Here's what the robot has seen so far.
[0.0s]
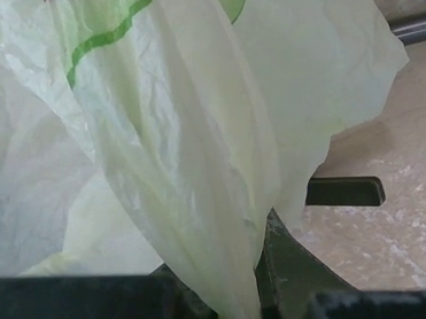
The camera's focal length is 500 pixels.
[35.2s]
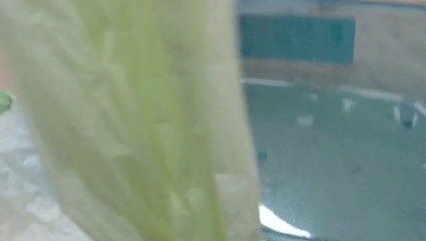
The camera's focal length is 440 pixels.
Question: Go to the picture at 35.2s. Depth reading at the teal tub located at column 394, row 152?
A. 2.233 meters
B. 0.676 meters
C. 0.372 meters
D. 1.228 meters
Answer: C

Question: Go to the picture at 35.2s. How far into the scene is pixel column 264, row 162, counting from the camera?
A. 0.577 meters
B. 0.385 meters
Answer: B

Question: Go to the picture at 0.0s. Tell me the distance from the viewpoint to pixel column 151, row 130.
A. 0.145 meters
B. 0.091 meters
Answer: B

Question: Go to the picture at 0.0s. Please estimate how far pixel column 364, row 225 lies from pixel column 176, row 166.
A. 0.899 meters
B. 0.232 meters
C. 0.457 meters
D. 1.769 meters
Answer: B

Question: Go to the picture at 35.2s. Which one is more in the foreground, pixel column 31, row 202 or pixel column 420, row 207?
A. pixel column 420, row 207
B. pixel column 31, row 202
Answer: B

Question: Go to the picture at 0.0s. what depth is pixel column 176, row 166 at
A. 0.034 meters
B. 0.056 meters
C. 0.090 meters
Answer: C

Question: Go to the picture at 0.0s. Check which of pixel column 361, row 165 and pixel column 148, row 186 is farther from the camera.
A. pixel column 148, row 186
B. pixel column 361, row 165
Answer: B

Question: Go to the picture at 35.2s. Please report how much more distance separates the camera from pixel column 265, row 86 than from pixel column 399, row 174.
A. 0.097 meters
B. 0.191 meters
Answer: A

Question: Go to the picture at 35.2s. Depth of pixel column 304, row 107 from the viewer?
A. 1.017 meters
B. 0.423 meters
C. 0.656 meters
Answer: B

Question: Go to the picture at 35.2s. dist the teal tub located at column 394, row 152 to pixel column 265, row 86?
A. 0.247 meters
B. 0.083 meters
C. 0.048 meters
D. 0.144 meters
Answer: D

